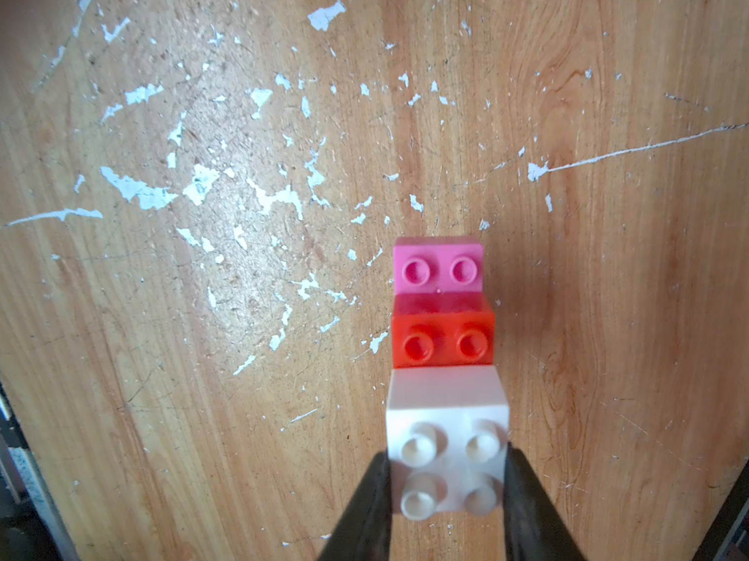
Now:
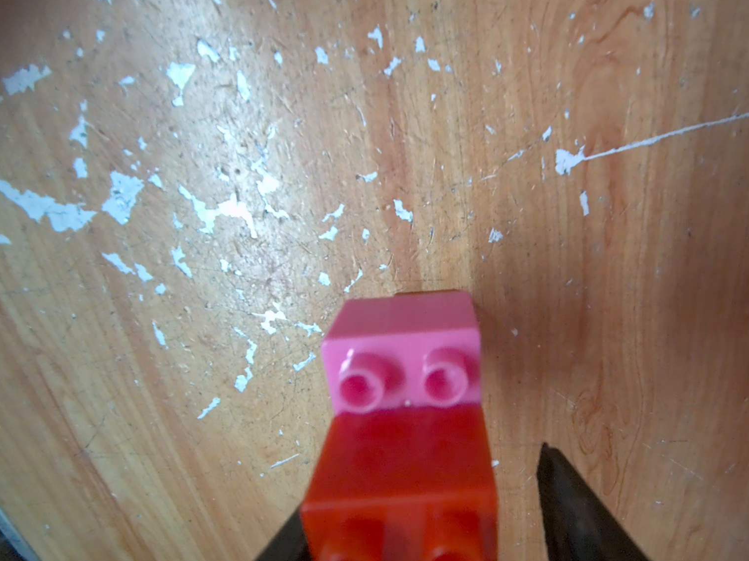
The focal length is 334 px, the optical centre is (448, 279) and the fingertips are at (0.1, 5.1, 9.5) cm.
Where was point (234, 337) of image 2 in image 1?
[274, 302]
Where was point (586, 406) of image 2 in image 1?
[554, 366]
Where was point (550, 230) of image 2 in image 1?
[524, 222]
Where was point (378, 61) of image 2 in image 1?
[404, 95]
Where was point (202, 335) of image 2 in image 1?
[247, 299]
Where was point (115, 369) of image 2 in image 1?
[169, 328]
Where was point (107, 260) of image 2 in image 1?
[179, 233]
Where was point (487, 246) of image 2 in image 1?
[478, 232]
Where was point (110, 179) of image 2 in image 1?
[193, 170]
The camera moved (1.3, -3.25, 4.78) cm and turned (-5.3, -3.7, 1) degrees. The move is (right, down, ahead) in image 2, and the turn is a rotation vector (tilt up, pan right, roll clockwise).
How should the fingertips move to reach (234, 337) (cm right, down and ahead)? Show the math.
Match in image 1: (274, 302)
Lens distortion: small
Without the rotation = (274, 302) rotated by (5.3, 3.7, -1) degrees = (301, 274)
Parallax in x = 301 - 234 = 67 px
Pixels from centre = 301 - 448 = -147 px
Depth = (focal length * move right - pixels from centre * move ahead) / parallax = (334 * 1.3 - (-147) * 4.78) / 67 = (434.2 - (-702.66)) / 67 = 1136.86 / 67 = 17.0 cm
Right of the camera ≈ -10.9 cm
Down from the camera ≈ 2.8 cm
Offset = (right, down, depth) - fingertips = (-10.9, 2.8, 17.0) - (0.1, 5.1, 9.5) = (-11.0, -2.3, 7.5) cm
Is that point where the fingertips would close? no
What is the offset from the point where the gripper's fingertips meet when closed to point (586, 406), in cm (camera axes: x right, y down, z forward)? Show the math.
Match in image 1: (554, 366)
Lens distortion: small
Without the rotation = (554, 366) rotated by (5.3, 3.7, -1) degrees = (577, 333)
Parallax in y = 333 - 406 = -73 px
Pixels from centre = 333 - 279 = 54 px
Depth = (focal length * move down - pixels from centre * move ahead) / parallax = (334 * (-3.25) - 54 * 4.78) / (-73) = (-1085.5 - 258.12) / (-73) = -1343.62 / (-73) = 18.4 cm
Right of the camera ≈ 7.7 cm
Down from the camera ≈ 6.6 cm
Offset = (right, down, depth) - fingertips = (7.7, 6.6, 18.4) - (0.1, 5.1, 9.5) = (7.6, 1.5, 8.9) cm
Is that point where the fingertips would close? no
